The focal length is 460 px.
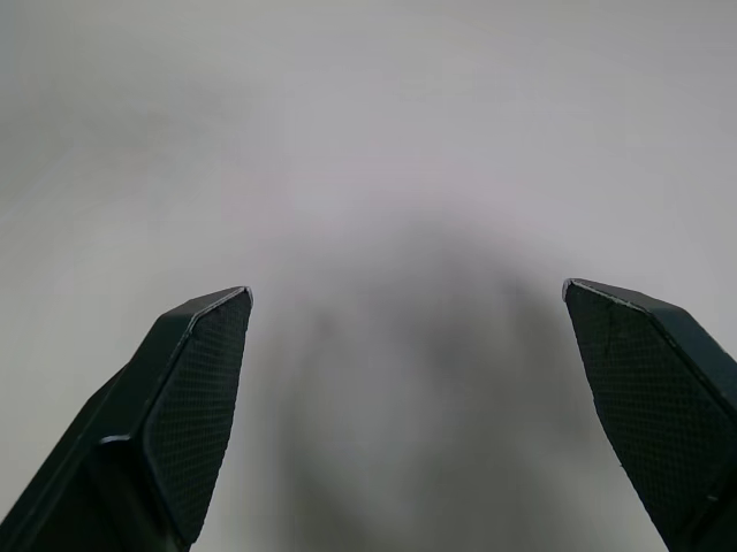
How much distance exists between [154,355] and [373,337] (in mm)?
76

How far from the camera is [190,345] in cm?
7.0

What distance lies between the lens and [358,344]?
13.2 cm

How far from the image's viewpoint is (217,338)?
0.267 feet

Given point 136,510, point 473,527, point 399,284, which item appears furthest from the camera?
point 399,284

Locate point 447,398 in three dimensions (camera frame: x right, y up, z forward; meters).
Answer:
(0.022, -0.033, 0.120)

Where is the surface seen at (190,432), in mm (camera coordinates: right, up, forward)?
(-26, -24, 68)

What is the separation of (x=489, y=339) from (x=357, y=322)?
0.038m

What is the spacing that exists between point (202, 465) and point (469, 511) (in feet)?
0.199

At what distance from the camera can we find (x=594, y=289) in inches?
3.49

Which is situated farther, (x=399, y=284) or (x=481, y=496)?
(x=399, y=284)

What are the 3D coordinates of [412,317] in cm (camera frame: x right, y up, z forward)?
(1.5, -1.3, 13.6)

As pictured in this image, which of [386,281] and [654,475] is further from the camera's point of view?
[386,281]

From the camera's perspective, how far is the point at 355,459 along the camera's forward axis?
0.113 meters

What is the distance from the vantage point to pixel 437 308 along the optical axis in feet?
0.450

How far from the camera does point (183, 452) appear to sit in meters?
0.066

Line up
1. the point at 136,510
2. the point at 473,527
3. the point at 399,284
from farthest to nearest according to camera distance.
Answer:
the point at 399,284, the point at 473,527, the point at 136,510

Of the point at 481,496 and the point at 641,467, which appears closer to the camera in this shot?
the point at 641,467

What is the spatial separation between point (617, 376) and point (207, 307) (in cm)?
7.3

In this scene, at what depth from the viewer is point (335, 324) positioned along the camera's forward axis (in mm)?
135

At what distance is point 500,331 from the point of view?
129 mm

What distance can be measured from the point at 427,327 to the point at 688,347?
0.245 feet

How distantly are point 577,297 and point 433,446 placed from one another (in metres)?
0.050
